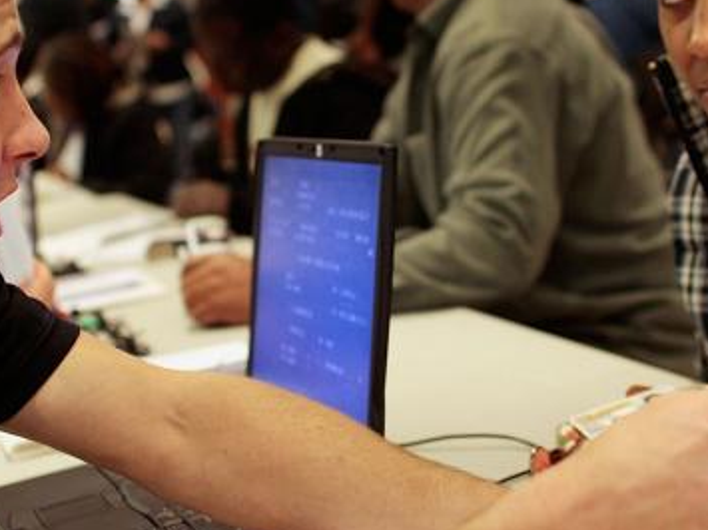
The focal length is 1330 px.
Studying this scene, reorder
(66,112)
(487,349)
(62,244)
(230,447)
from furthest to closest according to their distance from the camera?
1. (66,112)
2. (62,244)
3. (487,349)
4. (230,447)

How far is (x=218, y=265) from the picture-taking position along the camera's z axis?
7.32ft

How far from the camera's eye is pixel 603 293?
232cm

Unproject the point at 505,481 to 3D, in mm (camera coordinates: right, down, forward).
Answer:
(151, 216, 1314)

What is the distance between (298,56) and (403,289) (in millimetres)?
1460

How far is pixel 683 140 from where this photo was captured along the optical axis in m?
1.58

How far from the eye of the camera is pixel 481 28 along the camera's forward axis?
2260 mm

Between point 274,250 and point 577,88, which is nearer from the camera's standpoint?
point 274,250

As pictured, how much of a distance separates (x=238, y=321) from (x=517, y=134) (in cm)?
56

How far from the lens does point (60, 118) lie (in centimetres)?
509

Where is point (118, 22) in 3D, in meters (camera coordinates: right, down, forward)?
(-1.69, -1.74, 9.63)

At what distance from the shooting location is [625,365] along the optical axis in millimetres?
1666

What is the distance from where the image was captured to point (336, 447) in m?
1.11

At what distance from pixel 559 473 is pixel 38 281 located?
5.23ft

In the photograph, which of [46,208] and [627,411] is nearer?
[627,411]

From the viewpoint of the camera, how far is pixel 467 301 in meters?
2.14

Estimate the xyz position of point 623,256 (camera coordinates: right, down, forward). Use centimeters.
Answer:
(47, -2, 231)

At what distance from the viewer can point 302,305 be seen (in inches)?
60.3

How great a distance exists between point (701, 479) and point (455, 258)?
4.47ft

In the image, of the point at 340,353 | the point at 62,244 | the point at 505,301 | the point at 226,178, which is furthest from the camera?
the point at 226,178

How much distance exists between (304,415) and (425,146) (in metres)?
1.32

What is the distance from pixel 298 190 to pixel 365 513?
0.57 m

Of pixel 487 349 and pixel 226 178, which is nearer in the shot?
pixel 487 349
